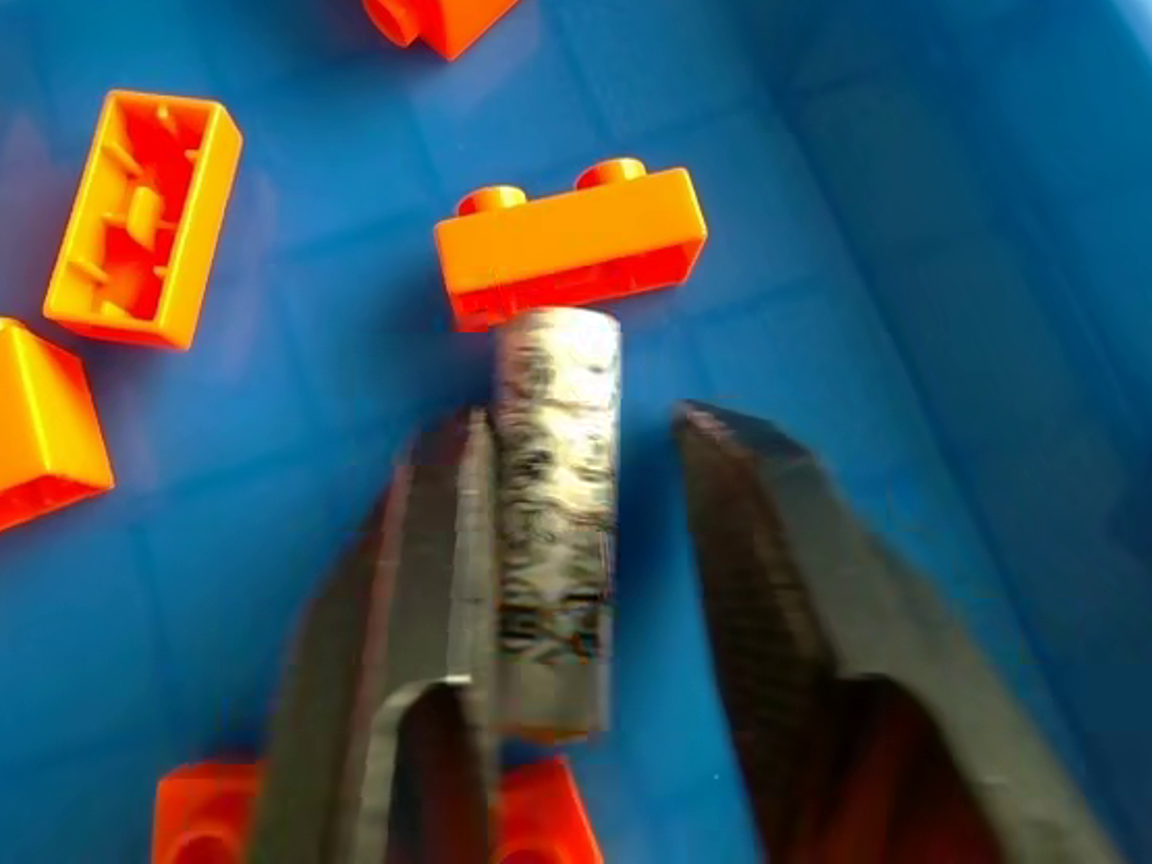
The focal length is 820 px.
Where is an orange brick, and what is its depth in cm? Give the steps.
Position in the image: (571, 241)
Edges: (440, 270), (701, 208)
Size in the image = sqrt((701 - 440)**2 + (270 - 208)**2) = 268 px
Actual size ~ 3.1 cm
Distance = focal length * actual size / size in the image = 820 * 3.1 / 268 = 9.5 cm
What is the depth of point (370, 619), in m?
0.064
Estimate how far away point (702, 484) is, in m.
0.085
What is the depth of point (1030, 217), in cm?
10.1
